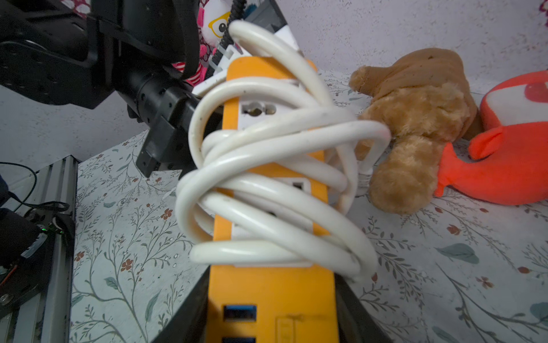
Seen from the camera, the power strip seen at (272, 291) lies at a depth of 69 mm.
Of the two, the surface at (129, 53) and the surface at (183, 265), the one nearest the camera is the surface at (129, 53).
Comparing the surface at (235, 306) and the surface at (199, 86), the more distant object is the surface at (199, 86).
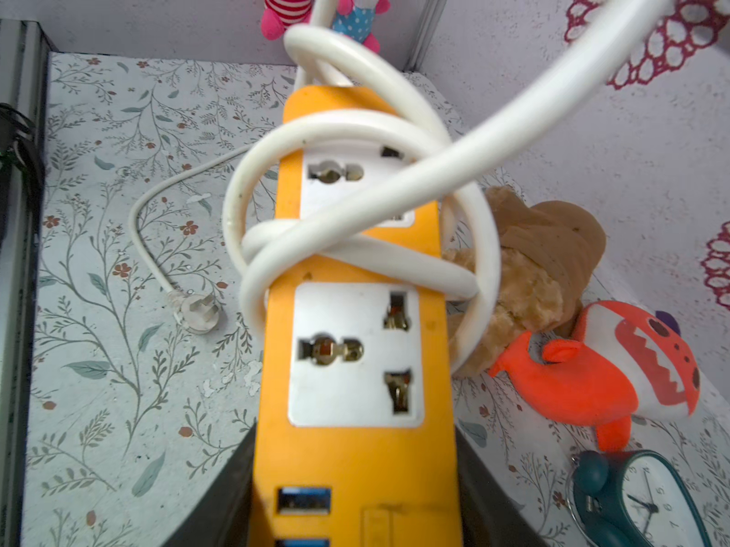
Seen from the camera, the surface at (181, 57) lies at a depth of 574 mm.
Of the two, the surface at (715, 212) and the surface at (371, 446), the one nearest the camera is the surface at (371, 446).
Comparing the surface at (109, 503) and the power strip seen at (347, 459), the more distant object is the surface at (109, 503).
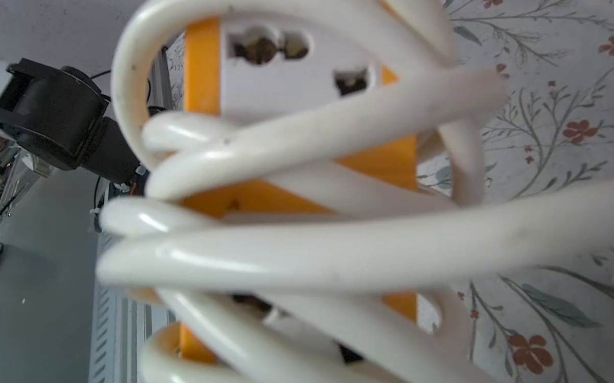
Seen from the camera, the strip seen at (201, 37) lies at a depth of 67 mm.
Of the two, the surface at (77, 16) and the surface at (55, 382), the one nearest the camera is the surface at (55, 382).
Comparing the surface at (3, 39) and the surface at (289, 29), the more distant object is the surface at (3, 39).
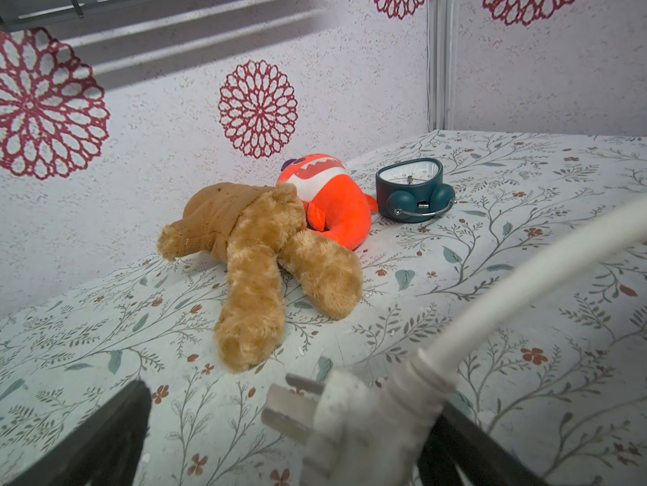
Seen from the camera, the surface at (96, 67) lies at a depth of 370 mm.
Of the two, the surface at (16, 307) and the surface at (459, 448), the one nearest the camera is the surface at (459, 448).
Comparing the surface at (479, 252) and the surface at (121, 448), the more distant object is the surface at (479, 252).
